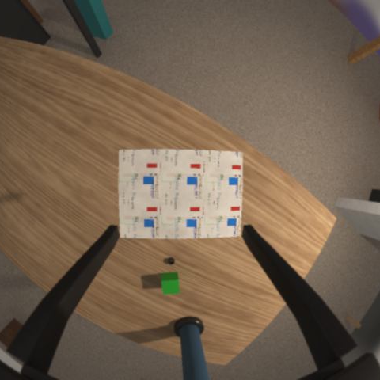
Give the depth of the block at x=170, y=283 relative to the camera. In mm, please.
~394 mm
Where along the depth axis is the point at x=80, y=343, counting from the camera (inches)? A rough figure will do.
~51 in
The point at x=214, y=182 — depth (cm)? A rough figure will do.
~43 cm
